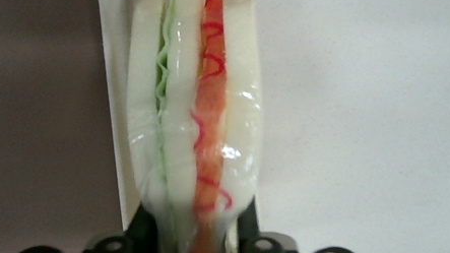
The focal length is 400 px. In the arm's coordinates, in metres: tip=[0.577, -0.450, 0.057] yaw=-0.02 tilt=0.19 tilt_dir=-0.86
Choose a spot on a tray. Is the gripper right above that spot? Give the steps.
Tray: at (404, 20)
Spot straight below the gripper: (201, 213)
Gap right in the image ≈ 0.112 m
Gap up in the image ≈ 0.069 m
Image right, in the arm's axes = (cos(yaw), sin(yaw)) = (cos(-0.02), sin(-0.02)) = (1.000, -0.020)
Image up, in the arm's axes = (-sin(yaw), cos(yaw)) = (0.020, 1.000)
Move = gap right × image right + gap up × image up = 0.112 × (1.000, -0.020) + 0.069 × (0.020, 1.000) = (0.113, 0.067) m
Goal = tip + move = (0.577, -0.450) + (0.113, 0.067) = (0.690, -0.383) m
Distance to move = √(0.113² + 0.067²) = 0.131 m
Lined up (within 0.02 m)? 0.131 ≥ 0.02, so no
